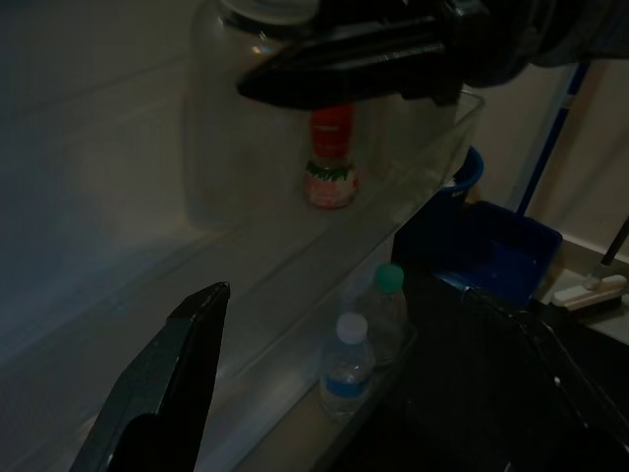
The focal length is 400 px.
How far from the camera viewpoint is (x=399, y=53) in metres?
0.138

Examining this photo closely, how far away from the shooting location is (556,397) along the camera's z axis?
0.229 feet

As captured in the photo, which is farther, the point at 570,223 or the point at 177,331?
the point at 570,223

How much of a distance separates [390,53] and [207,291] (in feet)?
0.330

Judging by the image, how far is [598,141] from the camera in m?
0.829

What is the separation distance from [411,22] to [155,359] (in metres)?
0.135

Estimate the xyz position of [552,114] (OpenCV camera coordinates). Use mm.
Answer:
(494, -251, 842)

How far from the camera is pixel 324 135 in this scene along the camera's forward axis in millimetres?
258

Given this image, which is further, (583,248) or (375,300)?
(583,248)

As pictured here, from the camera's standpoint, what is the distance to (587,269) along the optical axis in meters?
0.966

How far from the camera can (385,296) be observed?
1.415 feet

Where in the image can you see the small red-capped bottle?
(330, 156)

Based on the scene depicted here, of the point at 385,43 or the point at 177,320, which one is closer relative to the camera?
the point at 177,320

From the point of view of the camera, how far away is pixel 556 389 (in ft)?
0.229

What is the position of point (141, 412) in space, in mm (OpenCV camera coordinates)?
(-29, 29, 64)

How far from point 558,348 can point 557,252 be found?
3.453ft

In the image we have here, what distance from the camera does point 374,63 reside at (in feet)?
0.449

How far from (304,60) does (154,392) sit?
11.3 centimetres
